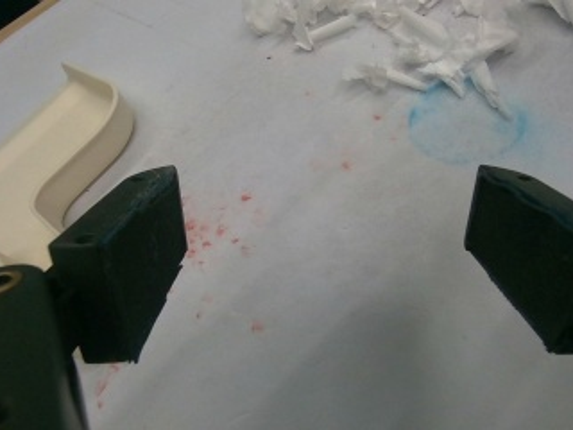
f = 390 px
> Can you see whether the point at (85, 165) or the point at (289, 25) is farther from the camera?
the point at (289, 25)
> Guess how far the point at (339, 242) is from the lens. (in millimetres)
147 mm
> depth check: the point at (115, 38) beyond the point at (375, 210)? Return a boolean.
true
